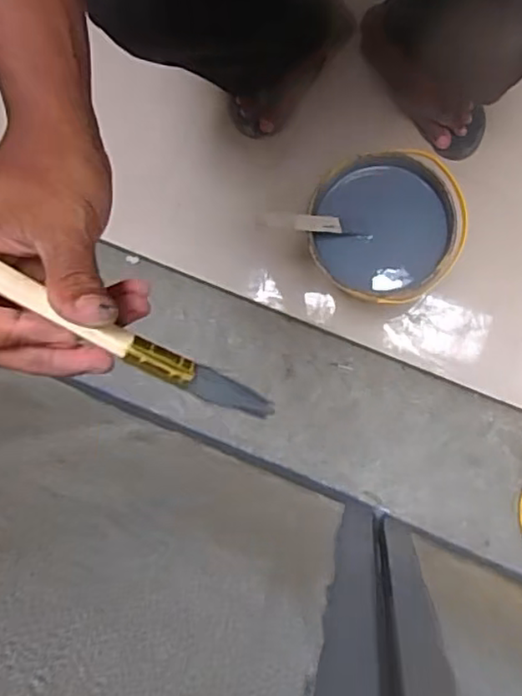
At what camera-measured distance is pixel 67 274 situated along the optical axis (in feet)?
0.902

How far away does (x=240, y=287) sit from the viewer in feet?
3.158

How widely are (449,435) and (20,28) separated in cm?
80.8

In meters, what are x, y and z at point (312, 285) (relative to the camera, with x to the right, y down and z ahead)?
(0.084, -0.099, 0.975)

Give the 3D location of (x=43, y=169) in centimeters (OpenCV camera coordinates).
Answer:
(-9.5, -8.2, 29.8)

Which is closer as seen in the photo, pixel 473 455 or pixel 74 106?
pixel 74 106

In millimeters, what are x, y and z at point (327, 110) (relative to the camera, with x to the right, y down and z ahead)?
(106, -375, 959)

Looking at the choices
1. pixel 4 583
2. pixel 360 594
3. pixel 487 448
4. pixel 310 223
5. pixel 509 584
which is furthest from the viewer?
pixel 487 448

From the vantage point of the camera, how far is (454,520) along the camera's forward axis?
946 mm

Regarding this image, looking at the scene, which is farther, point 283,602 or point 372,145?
point 372,145

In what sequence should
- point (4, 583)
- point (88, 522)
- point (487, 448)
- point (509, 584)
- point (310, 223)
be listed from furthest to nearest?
point (487, 448), point (509, 584), point (310, 223), point (88, 522), point (4, 583)

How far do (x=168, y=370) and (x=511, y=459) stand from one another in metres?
0.775

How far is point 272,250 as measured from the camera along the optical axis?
38.40 inches

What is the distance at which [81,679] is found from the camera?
333 millimetres

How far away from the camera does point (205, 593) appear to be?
1.571 ft

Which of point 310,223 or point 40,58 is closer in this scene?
point 40,58

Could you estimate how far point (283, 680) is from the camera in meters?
0.404

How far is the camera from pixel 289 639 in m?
0.460

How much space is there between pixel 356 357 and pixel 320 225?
262mm

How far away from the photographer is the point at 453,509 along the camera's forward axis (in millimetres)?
948

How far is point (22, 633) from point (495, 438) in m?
0.748

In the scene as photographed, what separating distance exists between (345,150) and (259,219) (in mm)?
175

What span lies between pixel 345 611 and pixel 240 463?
0.345m
